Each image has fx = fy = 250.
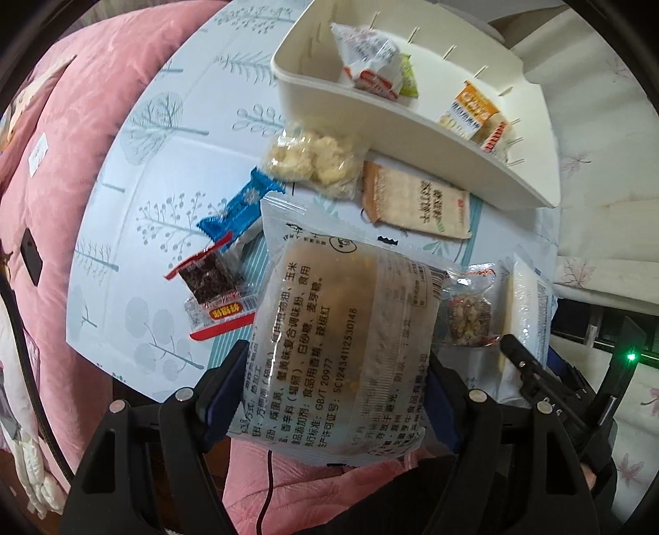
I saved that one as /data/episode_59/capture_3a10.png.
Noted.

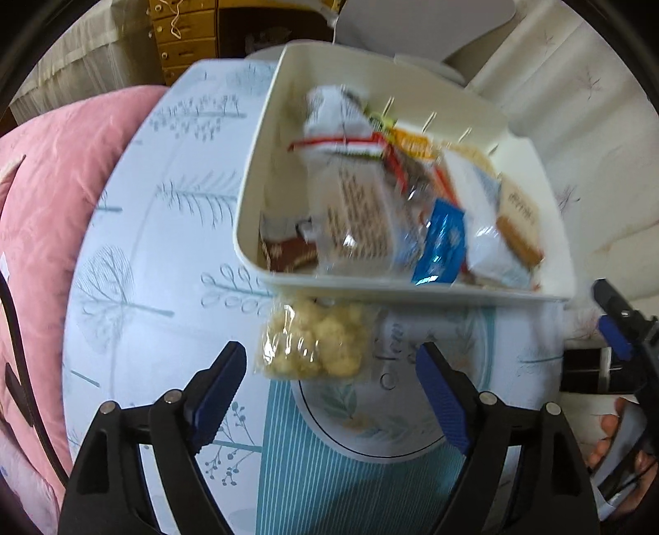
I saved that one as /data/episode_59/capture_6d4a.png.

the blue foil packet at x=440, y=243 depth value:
6.8 inches
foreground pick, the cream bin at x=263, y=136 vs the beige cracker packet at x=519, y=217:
the cream bin
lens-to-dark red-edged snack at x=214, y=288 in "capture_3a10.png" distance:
8.2 inches
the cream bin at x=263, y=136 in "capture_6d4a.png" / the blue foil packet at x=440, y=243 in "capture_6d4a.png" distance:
5.6 inches
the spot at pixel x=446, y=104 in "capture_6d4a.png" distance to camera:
9.2 inches
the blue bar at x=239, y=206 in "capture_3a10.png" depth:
8.1 inches
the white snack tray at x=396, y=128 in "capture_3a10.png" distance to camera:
7.0 inches
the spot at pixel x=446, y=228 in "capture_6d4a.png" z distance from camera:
6.7 inches
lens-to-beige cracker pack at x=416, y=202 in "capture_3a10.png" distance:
9.3 inches
